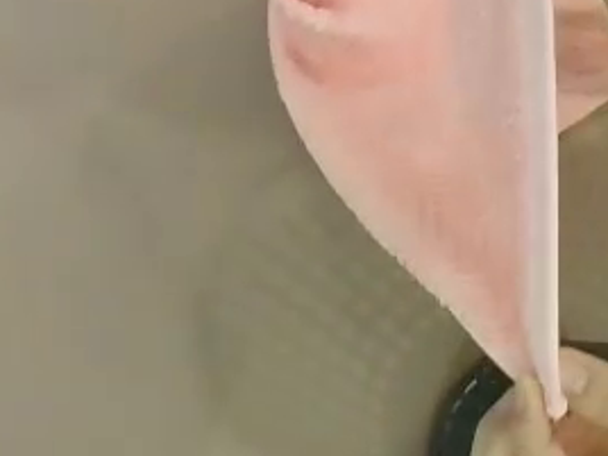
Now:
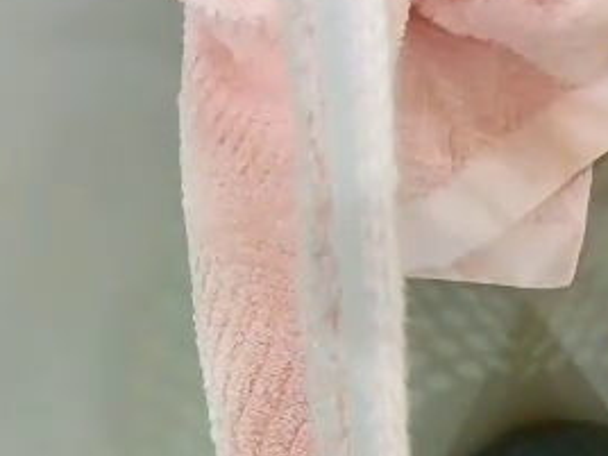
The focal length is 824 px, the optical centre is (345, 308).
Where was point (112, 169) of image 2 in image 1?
[204, 151]
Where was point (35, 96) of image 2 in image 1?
[147, 97]
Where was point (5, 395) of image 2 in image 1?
[116, 325]
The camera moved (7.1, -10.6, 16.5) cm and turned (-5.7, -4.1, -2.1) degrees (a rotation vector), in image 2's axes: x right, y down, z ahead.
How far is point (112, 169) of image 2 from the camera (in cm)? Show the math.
Same point in image 1: (204, 151)
Lens distortion: too large to triangulate
Depth ≈ 44.1 cm
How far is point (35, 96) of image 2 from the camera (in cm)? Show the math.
Same point in image 1: (147, 97)
Lens distortion: too large to triangulate
Depth ≈ 42.4 cm
